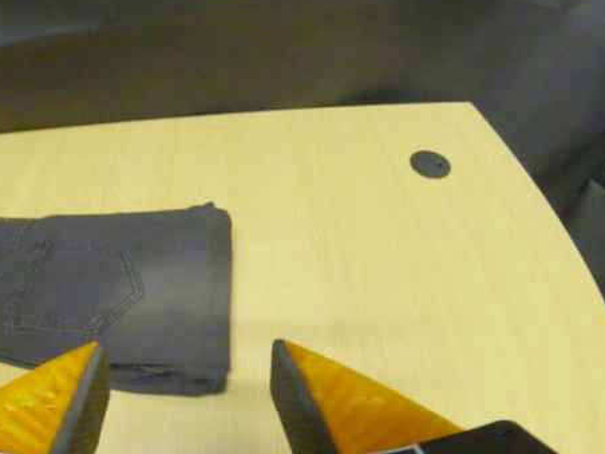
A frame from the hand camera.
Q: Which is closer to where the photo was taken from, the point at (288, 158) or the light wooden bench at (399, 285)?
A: light wooden bench at (399, 285)
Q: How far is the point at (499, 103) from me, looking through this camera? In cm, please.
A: 63.1
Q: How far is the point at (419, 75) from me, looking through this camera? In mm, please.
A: 576
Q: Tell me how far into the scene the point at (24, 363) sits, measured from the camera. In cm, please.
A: 31.4
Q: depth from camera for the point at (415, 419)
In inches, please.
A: 4.2
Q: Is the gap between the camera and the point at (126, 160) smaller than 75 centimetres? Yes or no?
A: Yes
